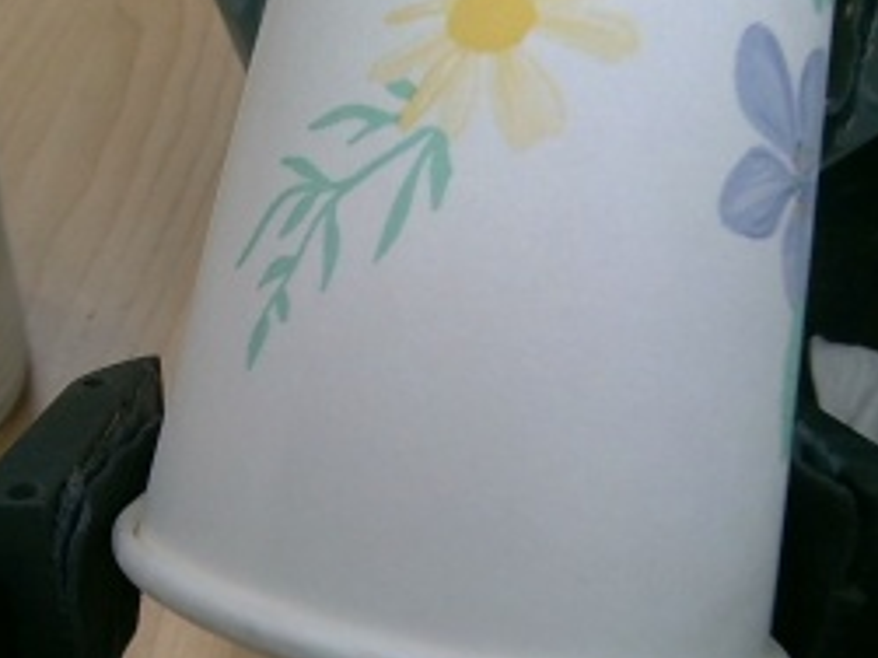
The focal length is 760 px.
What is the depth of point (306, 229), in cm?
6.7
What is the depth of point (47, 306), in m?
0.216
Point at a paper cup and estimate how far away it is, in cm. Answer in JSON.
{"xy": [459, 512], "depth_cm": 6.0}
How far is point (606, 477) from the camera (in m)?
0.061
